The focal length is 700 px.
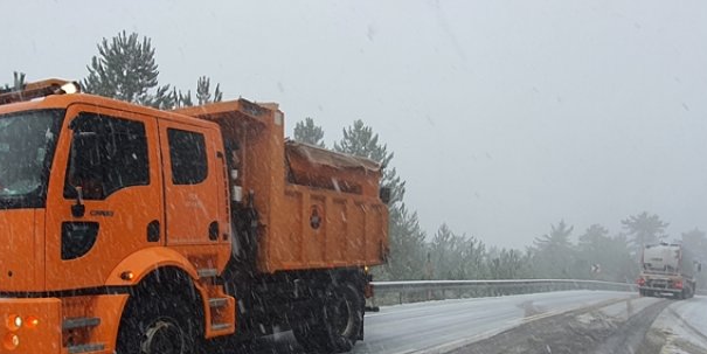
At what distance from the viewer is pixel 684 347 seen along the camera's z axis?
1200 centimetres

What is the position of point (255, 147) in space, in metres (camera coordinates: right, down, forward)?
(-1.11, -0.31, 7.70)

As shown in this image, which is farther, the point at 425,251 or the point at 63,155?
the point at 425,251

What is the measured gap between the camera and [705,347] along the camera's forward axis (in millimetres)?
12395

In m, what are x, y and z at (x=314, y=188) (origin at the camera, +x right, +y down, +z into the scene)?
(-0.51, 0.16, 8.69)

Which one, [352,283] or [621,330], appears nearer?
[352,283]

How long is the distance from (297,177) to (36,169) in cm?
362

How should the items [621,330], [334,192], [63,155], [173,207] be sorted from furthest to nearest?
[621,330] → [334,192] → [173,207] → [63,155]

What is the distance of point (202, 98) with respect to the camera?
20676 millimetres

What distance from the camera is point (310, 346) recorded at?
29.7 ft

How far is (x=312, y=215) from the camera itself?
8551 mm

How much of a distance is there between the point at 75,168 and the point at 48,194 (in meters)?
0.33

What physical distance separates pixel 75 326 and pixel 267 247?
9.06 ft

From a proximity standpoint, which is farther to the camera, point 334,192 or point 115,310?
point 334,192

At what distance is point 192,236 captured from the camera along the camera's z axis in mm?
6488

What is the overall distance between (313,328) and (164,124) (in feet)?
12.2

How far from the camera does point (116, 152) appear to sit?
18.9 ft

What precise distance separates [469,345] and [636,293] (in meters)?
39.7

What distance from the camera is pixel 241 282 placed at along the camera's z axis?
7.55 meters

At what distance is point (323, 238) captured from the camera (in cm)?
879

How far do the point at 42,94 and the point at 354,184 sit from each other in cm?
474

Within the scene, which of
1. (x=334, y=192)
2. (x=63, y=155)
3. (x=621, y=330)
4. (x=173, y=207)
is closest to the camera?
(x=63, y=155)

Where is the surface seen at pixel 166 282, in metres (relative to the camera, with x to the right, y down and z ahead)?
(-1.69, 0.94, 6.05)
